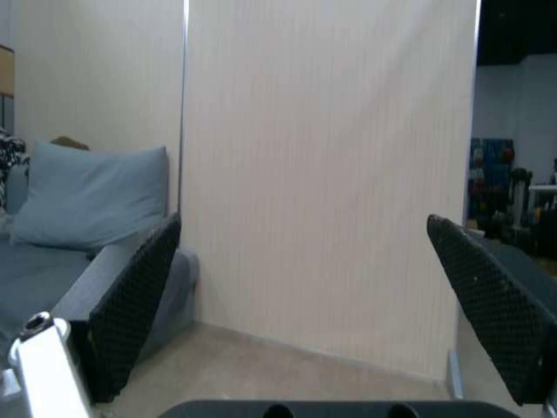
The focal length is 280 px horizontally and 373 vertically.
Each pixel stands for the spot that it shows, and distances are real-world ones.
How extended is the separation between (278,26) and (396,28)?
0.498 metres

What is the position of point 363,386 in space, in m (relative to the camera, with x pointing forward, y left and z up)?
(1.081, -0.332, -0.513)

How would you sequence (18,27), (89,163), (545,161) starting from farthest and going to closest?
(545,161) > (18,27) > (89,163)

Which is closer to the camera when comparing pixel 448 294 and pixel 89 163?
pixel 448 294

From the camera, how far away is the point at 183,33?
1397 mm

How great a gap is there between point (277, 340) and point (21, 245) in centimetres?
115.1

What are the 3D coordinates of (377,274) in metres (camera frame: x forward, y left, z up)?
(1.179, -0.419, -0.208)

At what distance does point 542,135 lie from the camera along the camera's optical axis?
416.8 centimetres

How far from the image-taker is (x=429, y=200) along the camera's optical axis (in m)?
1.109

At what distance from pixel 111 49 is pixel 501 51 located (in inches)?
221.86

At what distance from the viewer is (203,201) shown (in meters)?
1.405

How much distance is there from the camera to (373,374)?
3.799ft

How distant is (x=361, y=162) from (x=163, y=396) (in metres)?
0.987

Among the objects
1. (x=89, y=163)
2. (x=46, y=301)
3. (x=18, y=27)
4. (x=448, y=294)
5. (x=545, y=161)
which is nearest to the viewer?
(x=46, y=301)

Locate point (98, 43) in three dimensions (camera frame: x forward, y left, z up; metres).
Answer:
(1.548, 0.981, 0.680)

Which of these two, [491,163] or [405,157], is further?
[491,163]

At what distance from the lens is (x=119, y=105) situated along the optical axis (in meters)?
1.524

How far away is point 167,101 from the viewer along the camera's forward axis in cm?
144.0

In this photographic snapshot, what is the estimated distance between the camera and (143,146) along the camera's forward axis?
4.896 ft

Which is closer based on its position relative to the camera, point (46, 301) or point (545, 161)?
point (46, 301)

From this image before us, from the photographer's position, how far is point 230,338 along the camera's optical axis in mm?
1329

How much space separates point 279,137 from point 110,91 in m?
0.983

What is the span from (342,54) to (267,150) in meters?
0.446
